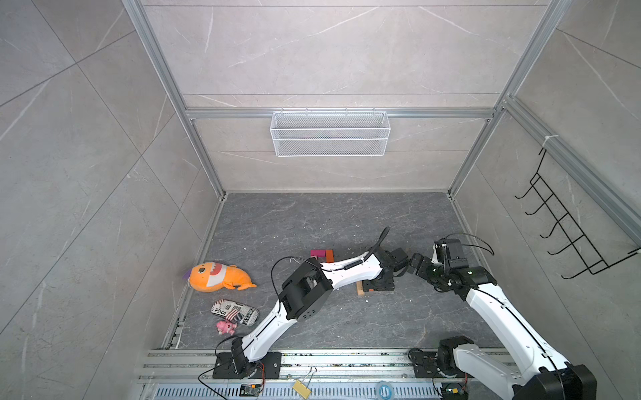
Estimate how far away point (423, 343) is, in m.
0.798
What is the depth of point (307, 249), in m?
1.024
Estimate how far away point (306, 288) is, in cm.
57.7
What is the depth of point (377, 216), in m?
1.136
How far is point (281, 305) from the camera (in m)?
0.587
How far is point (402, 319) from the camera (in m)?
0.846
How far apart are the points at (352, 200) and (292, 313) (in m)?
0.738
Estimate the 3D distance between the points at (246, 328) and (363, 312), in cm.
40.1
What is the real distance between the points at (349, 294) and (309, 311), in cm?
38.5
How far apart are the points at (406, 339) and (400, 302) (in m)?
0.121
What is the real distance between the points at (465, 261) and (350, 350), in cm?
45.1
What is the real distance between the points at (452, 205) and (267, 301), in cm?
97.3
